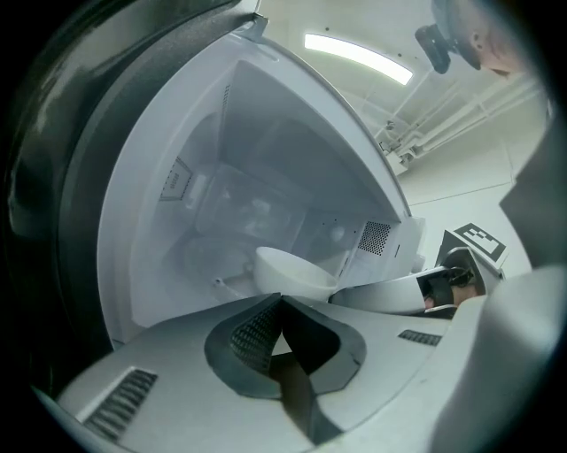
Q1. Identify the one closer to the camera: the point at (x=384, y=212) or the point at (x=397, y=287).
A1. the point at (x=397, y=287)

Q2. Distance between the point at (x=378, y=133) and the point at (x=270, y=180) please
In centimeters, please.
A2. roughly 277.2 cm

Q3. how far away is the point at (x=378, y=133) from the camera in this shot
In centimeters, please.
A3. roughly 180.1 cm

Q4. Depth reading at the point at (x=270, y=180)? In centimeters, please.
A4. roughly 30.0 cm

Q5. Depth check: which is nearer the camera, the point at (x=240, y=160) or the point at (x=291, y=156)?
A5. the point at (x=291, y=156)

